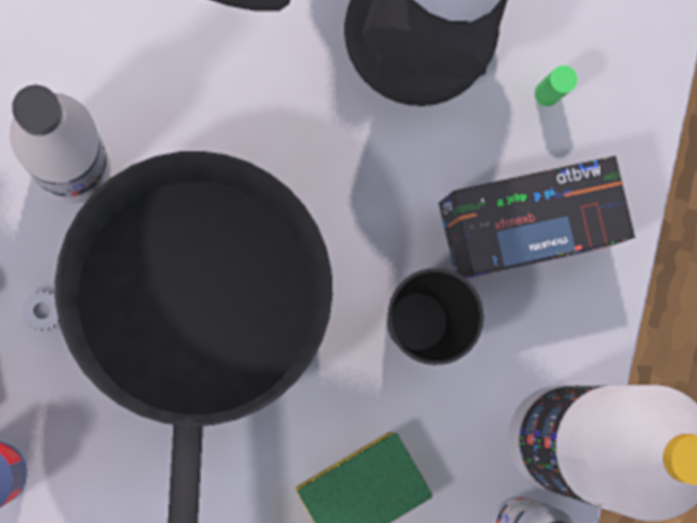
Of the bottle located at column 616, row 448 and the spot at column 171, row 82, the more remote from the camera is the spot at column 171, row 82.
The camera is separated from the spot at column 674, row 467 by 78.9cm.
The spot at column 545, row 465 appears at a camera distance of 98.1cm.
The spot at column 256, row 225 sits 108.5cm from the camera.
